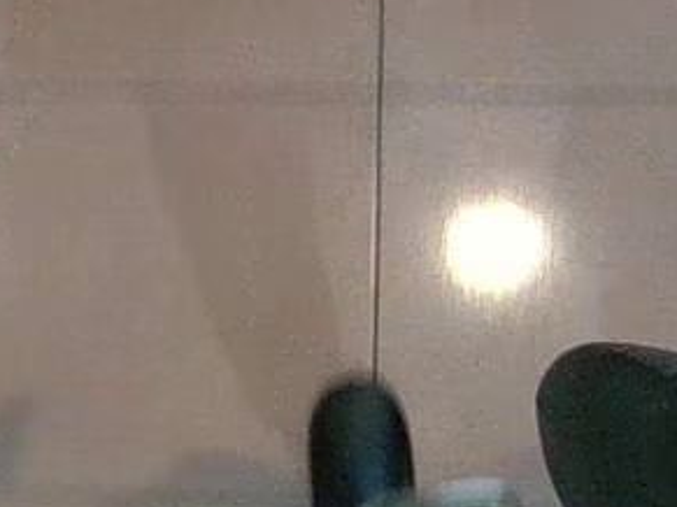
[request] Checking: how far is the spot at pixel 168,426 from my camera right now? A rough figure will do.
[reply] ~65 centimeters
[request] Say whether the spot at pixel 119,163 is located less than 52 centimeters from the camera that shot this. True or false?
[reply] false
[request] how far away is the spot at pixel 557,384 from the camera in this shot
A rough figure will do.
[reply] ~11 centimeters
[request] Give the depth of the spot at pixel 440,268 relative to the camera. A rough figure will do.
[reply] ~67 centimeters
